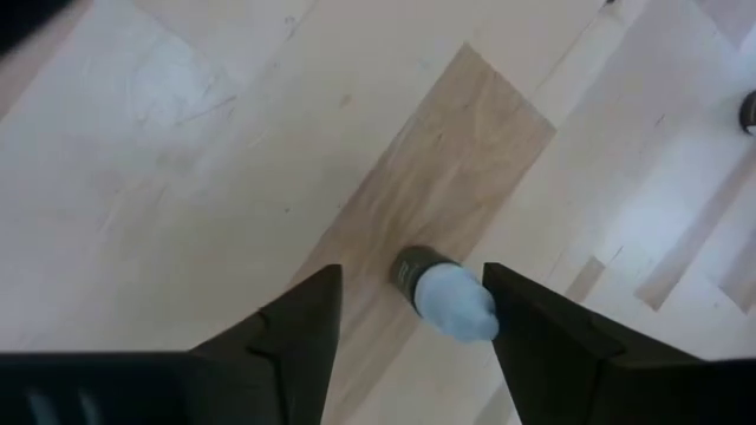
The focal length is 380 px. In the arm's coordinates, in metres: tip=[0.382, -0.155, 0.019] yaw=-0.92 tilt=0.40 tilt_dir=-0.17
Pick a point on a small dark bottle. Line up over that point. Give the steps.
Small dark bottle: at (443, 299)
Where the gripper would land: (416, 283)
Offset right in the image ≈ 0.003 m
Offset up in the image ≈ -0.001 m
Image right, in the arm's axes = (cos(yaw), sin(yaw)) = (cos(-0.92), sin(-0.92)) = (0.606, -0.796)
Image up, in the arm's axes = (-sin(yaw), cos(yaw)) = (0.796, 0.606)
Move = offset right · image right + offset up · image up = 0.003 · (0.606, -0.796) + (-0.001) · (0.796, 0.606) = (0.001, -0.003) m
New position = tip + move = (0.382, -0.155) + (0.001, -0.003) = (0.383, -0.158) m
Distance to move = √(0.001² + (-0.003)²) = 0.003 m
Lined up before moving (within 0.02 m)? 0.003 < 0.02, so yes
